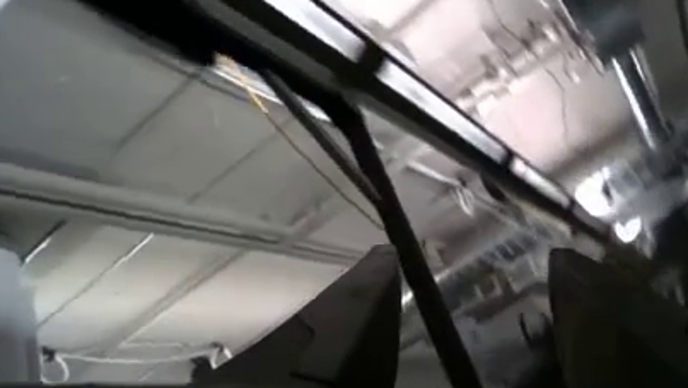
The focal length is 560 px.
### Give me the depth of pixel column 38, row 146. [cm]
The estimated depth of pixel column 38, row 146 from the camera is 234.4 cm.

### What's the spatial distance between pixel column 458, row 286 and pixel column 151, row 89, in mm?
The real-world distance between pixel column 458, row 286 and pixel column 151, row 89 is approximately 3730 mm.

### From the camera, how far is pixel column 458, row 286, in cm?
The range from the camera to pixel column 458, row 286 is 523.8 cm.

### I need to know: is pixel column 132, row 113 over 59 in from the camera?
Yes.

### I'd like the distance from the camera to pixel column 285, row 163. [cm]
Looking through the camera, pixel column 285, row 163 is about 289.9 cm away.

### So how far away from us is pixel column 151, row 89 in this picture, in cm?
The camera is separated from pixel column 151, row 89 by 226.0 cm.

